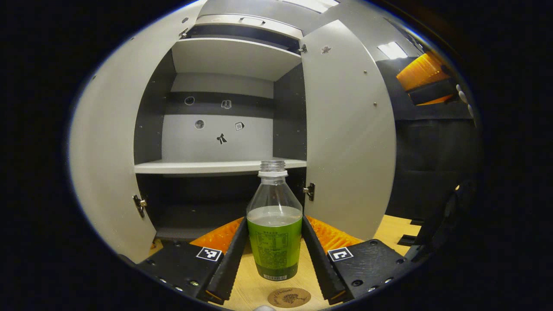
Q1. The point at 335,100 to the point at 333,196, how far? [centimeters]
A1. The distance is about 27.6 centimeters.

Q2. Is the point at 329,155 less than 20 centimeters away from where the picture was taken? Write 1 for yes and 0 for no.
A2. 0

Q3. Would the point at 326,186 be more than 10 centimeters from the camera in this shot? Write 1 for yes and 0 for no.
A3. 1

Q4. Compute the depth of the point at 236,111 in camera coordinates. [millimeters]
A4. Maybe 548 millimeters.

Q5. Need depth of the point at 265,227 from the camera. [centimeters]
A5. About 11.0 centimeters.

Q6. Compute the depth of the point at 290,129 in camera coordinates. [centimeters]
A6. 50.1 centimeters or so.

